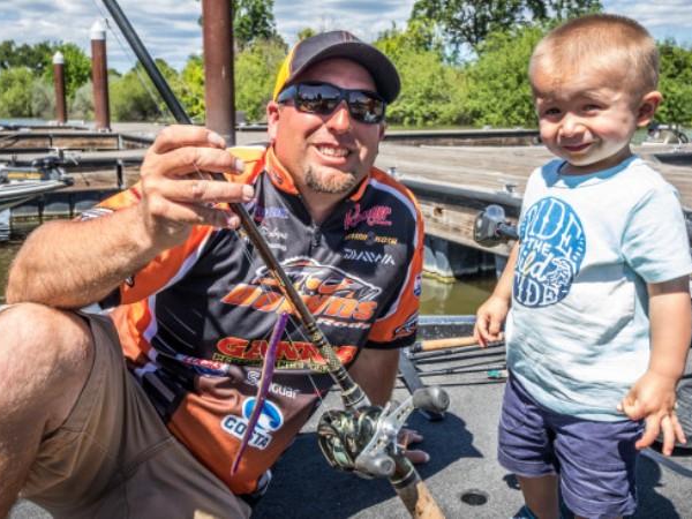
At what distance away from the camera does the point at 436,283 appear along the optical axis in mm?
9709

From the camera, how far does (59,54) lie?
88.8 feet

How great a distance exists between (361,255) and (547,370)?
0.63m

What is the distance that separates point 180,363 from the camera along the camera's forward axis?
1921 millimetres

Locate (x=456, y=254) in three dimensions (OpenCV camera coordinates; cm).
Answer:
(157, -7, 971)

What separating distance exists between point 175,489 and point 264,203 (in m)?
0.81

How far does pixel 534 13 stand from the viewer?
50169 mm

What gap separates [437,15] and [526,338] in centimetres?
5311

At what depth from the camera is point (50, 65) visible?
204ft

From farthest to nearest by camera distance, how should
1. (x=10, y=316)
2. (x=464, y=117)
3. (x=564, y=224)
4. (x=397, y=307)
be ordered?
1. (x=464, y=117)
2. (x=397, y=307)
3. (x=564, y=224)
4. (x=10, y=316)

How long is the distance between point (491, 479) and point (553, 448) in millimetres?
655

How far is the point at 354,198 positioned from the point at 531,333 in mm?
649

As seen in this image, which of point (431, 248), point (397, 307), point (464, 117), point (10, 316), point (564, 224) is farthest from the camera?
point (464, 117)

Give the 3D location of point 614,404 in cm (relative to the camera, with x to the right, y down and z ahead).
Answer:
(67, 36, 170)

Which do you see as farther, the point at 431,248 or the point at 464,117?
the point at 464,117

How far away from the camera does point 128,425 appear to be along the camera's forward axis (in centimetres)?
180

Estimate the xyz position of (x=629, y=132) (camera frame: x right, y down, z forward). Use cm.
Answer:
(73, -33, 173)

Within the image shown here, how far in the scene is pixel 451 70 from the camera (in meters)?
33.1

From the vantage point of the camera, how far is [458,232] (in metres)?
8.81

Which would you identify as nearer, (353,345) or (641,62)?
(641,62)

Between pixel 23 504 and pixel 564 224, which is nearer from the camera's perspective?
pixel 564 224

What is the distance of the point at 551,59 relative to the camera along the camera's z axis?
1777mm

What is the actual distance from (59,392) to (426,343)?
2.08 metres
